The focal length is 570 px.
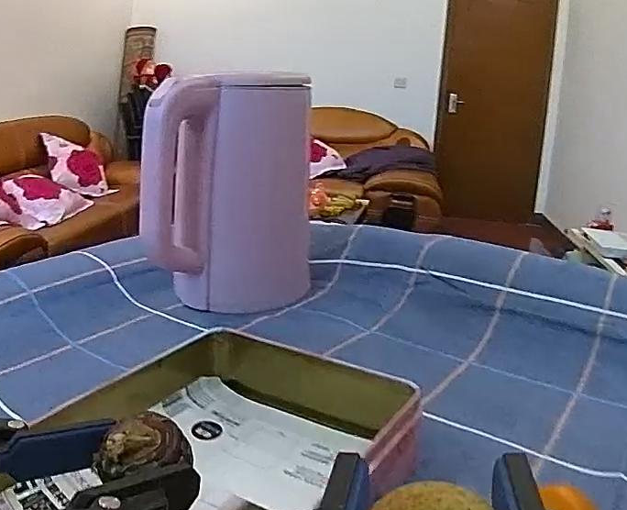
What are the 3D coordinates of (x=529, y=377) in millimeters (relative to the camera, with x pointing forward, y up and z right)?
(396, -92, 162)

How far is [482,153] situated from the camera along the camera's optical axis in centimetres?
428.9

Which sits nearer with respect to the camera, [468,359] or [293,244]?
[468,359]

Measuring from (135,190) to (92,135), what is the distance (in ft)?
2.318

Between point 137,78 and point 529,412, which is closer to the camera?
point 529,412

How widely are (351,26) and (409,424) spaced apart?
170.56 inches

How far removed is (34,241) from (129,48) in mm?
2864

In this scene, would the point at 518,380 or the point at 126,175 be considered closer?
the point at 518,380

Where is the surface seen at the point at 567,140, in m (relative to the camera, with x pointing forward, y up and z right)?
(3.783, 0.882, 1.824)

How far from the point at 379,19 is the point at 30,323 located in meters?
4.208

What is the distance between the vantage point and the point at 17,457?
0.175 m

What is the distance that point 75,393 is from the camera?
36.0 cm

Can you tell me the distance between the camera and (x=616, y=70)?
2881 millimetres

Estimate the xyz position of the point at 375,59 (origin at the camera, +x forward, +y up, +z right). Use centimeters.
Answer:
(421.6, 153.8, 43.2)

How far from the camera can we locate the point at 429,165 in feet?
12.257

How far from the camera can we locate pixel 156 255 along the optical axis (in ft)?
1.520

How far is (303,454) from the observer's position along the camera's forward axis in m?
0.308

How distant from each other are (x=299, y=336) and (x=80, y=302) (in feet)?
0.708

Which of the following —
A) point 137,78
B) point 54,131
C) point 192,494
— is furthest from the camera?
point 137,78

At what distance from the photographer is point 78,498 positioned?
152 millimetres

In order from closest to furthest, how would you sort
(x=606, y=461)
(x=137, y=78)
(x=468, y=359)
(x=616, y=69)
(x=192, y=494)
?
(x=192, y=494) < (x=606, y=461) < (x=468, y=359) < (x=616, y=69) < (x=137, y=78)

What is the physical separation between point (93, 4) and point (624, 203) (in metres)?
3.908

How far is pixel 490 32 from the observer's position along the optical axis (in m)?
4.056
